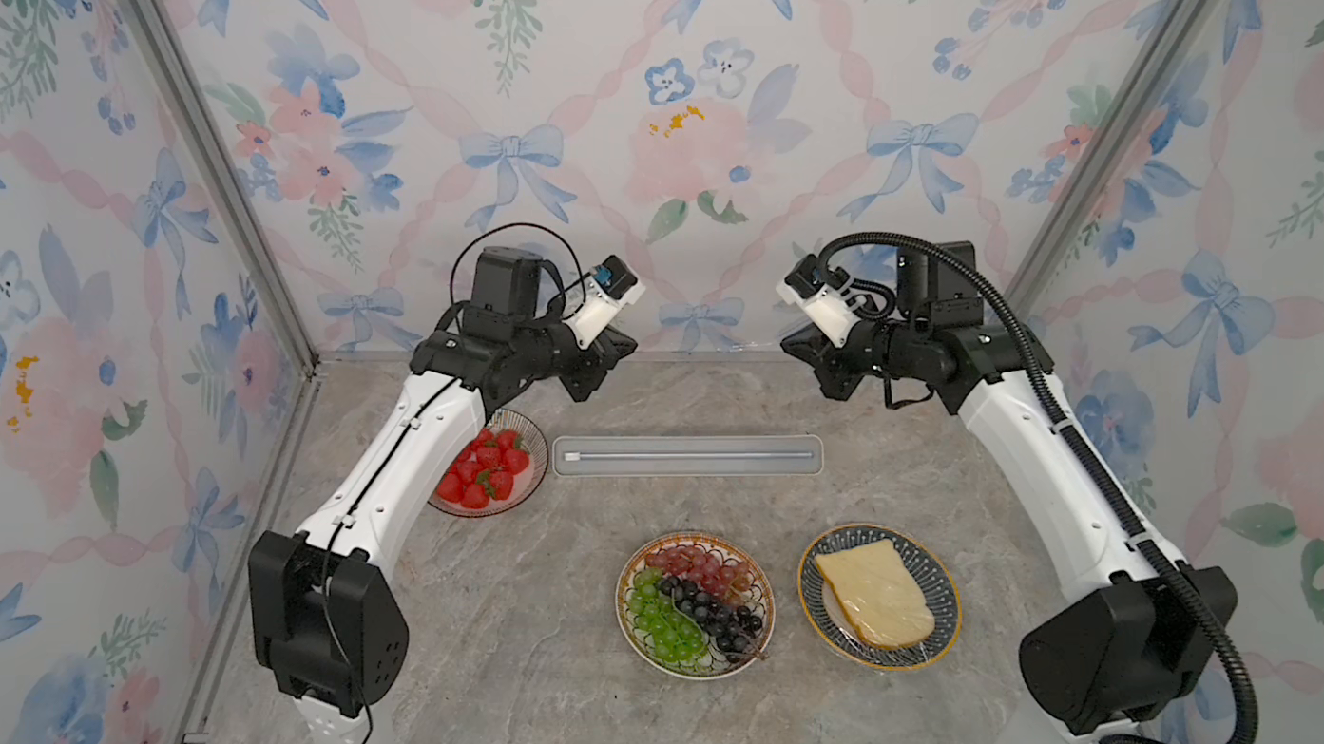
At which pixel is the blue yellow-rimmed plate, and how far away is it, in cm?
(875, 592), 91.7 cm
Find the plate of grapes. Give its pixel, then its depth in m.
(689, 606), 0.896 m
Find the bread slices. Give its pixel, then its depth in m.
(887, 604), 0.903 m
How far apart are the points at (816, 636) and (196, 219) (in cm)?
98.2
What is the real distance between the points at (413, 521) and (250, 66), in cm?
70.0
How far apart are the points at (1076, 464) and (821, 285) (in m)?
0.279
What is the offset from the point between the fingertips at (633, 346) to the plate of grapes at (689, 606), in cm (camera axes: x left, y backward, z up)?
-7.4, -7.4, -32.0
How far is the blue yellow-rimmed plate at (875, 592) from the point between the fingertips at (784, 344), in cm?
35.3
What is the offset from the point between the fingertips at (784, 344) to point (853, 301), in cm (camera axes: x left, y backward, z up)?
-3.6, 12.7, 2.7
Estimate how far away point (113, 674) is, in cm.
78.5
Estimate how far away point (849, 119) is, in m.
0.945
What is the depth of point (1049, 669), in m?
0.510
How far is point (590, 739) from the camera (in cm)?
84.3
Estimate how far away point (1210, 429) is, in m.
0.801
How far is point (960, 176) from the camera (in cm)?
100.9
